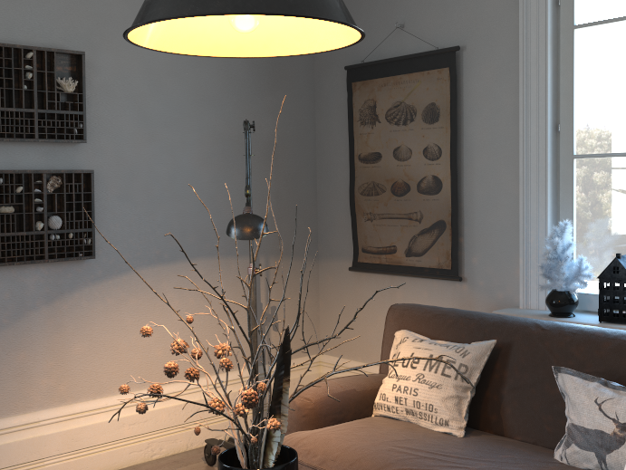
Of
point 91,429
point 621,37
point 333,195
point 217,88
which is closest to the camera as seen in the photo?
point 621,37

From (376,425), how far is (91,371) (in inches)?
59.9

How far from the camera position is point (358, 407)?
3229mm

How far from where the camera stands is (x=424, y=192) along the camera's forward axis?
13.3 feet

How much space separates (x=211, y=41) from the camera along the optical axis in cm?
190

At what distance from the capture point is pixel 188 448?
4.16m

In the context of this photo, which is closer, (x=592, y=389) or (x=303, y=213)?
(x=592, y=389)

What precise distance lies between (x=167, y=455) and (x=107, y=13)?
86.3 inches

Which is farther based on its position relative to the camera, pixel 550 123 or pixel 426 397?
pixel 550 123

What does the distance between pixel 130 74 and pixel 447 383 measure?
214 centimetres

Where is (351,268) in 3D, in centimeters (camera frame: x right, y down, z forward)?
(21, 19, 449)

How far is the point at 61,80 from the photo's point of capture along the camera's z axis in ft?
11.9

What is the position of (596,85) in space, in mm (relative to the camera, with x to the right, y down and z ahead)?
(1206, -636, 3405)

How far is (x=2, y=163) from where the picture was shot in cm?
354

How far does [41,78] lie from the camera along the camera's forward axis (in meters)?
3.61

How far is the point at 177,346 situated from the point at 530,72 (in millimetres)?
2348

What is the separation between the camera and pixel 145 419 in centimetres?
398

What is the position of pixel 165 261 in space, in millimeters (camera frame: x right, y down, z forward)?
(-748, 134, 4082)

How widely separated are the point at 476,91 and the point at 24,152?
2.09m

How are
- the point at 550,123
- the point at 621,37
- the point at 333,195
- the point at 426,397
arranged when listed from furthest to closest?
the point at 333,195, the point at 550,123, the point at 621,37, the point at 426,397

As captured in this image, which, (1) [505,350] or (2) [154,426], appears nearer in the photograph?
(1) [505,350]

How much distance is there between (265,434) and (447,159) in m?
2.47

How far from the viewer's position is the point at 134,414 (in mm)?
3957
